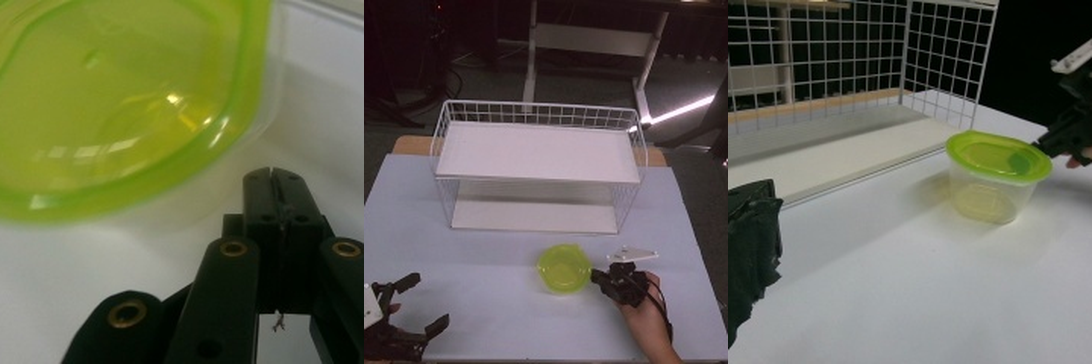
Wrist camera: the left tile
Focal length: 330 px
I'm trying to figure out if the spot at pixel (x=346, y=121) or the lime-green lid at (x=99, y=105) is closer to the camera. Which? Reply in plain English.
Between the lime-green lid at (x=99, y=105) and the spot at pixel (x=346, y=121), the nearer to the camera turns out to be the spot at pixel (x=346, y=121).

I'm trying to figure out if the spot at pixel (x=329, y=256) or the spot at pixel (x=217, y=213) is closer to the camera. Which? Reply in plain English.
Between the spot at pixel (x=217, y=213) and the spot at pixel (x=329, y=256), the nearer to the camera turns out to be the spot at pixel (x=329, y=256).

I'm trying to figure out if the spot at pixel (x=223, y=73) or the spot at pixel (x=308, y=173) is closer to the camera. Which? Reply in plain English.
Between the spot at pixel (x=308, y=173) and the spot at pixel (x=223, y=73), the nearer to the camera turns out to be the spot at pixel (x=308, y=173).

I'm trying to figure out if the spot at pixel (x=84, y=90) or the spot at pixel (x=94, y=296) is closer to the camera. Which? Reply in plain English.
Between the spot at pixel (x=94, y=296) and the spot at pixel (x=84, y=90), the nearer to the camera turns out to be the spot at pixel (x=94, y=296).

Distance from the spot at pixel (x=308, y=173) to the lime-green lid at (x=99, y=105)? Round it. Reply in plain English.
The distance separating the lime-green lid at (x=99, y=105) and the spot at pixel (x=308, y=173) is roughly 4 inches.

